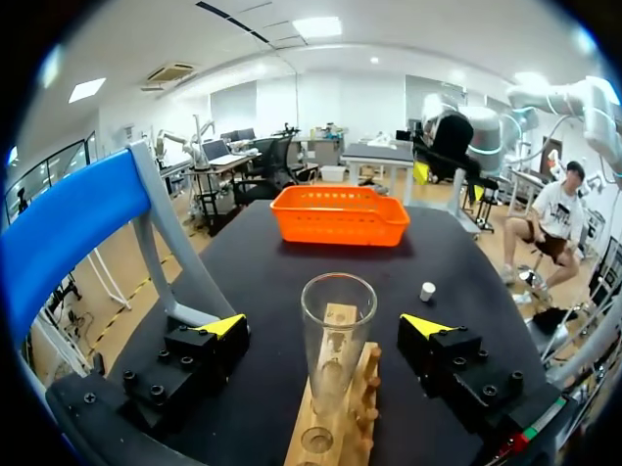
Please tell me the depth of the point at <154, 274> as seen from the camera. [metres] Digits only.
0.23
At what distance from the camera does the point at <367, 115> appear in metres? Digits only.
4.22
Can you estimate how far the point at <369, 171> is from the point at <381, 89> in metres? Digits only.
2.28
